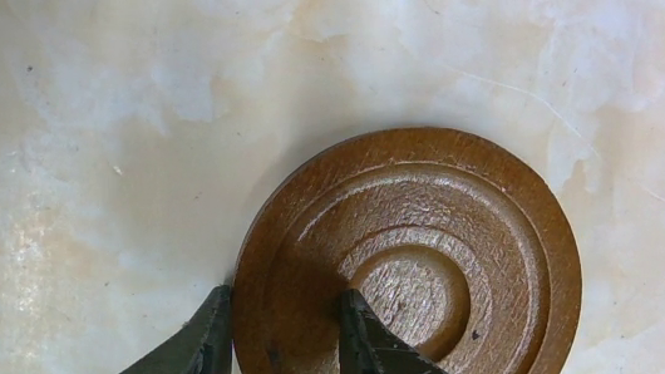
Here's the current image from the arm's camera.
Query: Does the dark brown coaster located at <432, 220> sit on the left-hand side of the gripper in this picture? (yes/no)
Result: No
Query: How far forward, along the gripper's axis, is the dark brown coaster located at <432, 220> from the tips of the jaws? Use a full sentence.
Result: Ignoring sideways offset, the dark brown coaster located at <432, 220> is ahead of the fingertips along the gripper's pointing direction by 0.6 inches.
